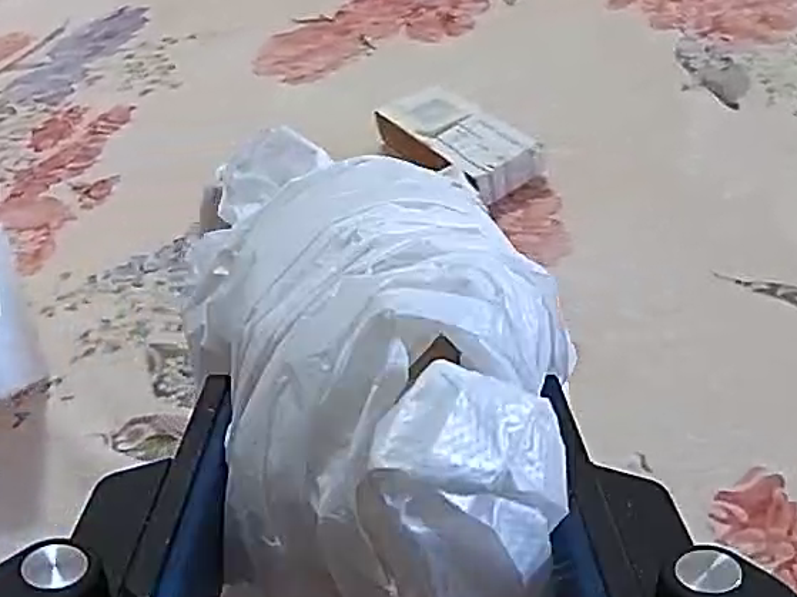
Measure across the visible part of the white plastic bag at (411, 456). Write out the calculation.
Real span ≈ 3.9 cm
Edges: (228, 461), (564, 453)
Apparent span = √((564 − 228)² + (461 − 453)²) = 336 px
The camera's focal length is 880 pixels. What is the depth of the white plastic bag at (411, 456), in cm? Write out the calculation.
Distance from the camera = focal length × real span ÷ apparent span = 880 × 3.9 ÷ 336 = 10.2 cm
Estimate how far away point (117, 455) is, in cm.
25.1
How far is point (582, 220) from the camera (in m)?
0.309
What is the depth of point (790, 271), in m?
0.270
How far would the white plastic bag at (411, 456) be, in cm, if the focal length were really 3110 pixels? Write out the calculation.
Distance from the camera = focal length × real span ÷ apparent span = 3110 × 3.9 ÷ 336 = 36.1 cm
